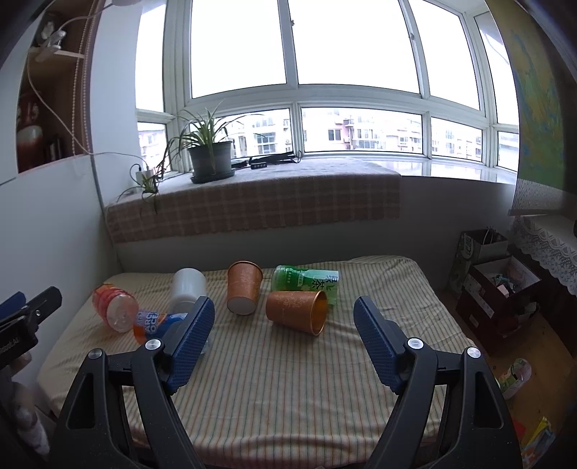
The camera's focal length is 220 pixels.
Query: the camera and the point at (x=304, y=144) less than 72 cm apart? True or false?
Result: False
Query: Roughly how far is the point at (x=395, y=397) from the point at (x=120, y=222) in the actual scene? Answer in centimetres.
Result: 81.0 cm or so.
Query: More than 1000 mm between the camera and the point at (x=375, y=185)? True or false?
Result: False
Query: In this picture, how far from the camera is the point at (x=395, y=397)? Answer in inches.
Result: Estimated at 7.9 in.
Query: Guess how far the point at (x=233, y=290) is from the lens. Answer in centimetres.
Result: I'd say 36.6 cm.
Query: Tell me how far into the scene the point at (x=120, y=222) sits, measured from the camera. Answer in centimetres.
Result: That's 57.6 cm.
